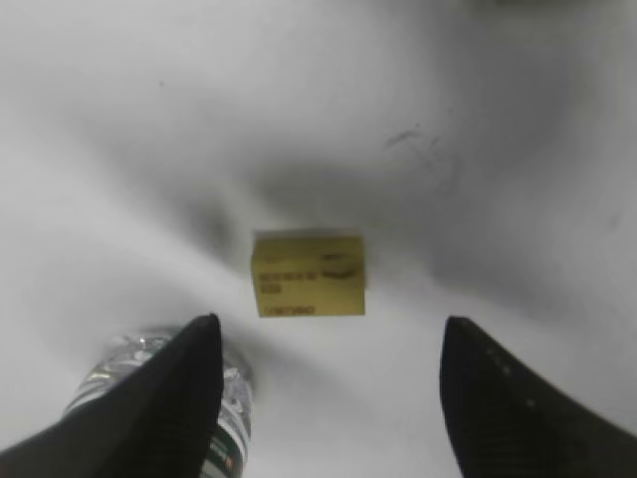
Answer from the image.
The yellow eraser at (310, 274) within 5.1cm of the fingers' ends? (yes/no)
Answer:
Yes
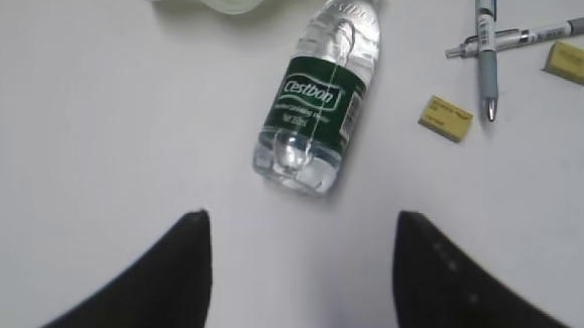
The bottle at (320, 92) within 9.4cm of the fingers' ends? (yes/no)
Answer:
No
